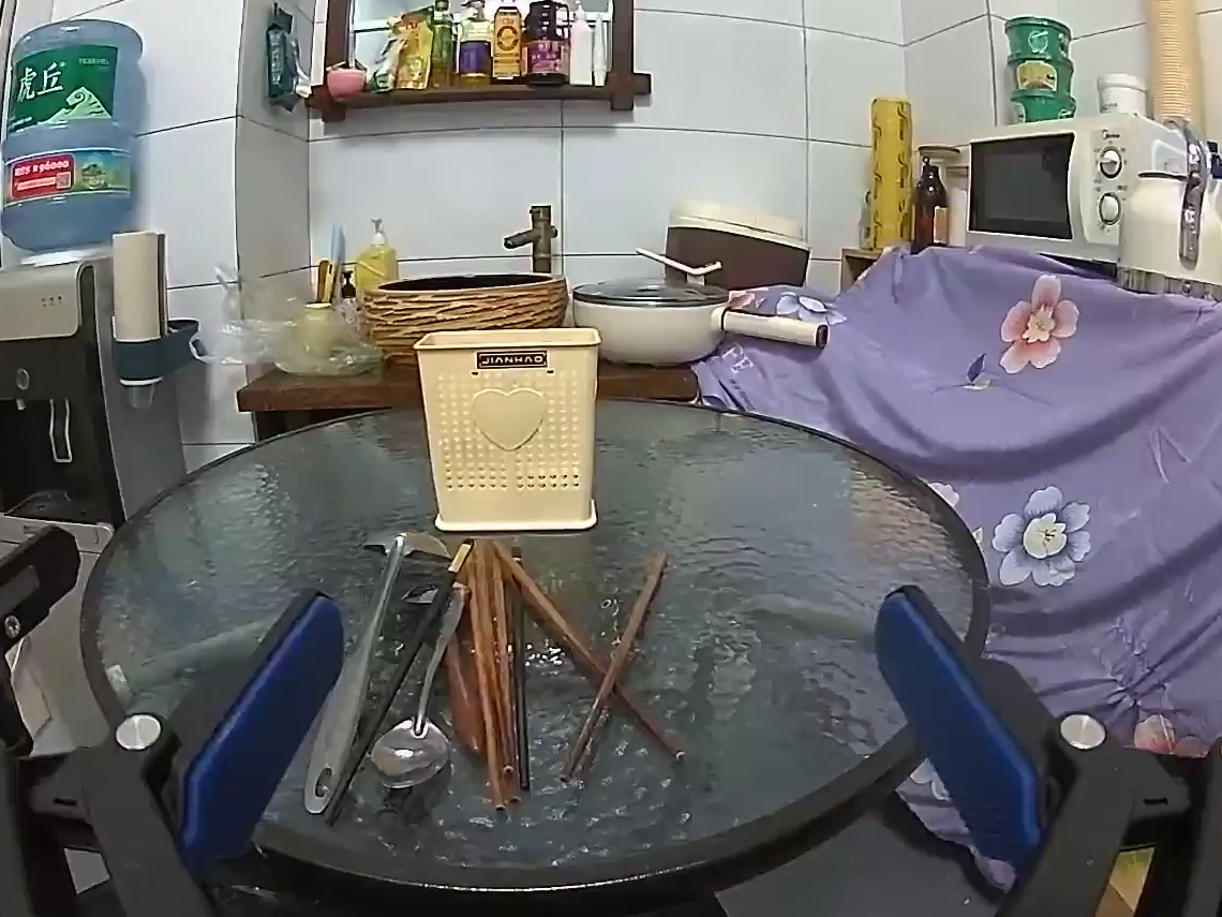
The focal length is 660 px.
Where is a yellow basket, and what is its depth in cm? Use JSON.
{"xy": [508, 401], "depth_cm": 50.9}
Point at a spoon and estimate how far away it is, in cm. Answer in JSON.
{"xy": [413, 750], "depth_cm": 27.2}
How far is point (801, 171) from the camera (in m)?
1.515
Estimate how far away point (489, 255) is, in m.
1.481
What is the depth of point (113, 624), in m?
0.355
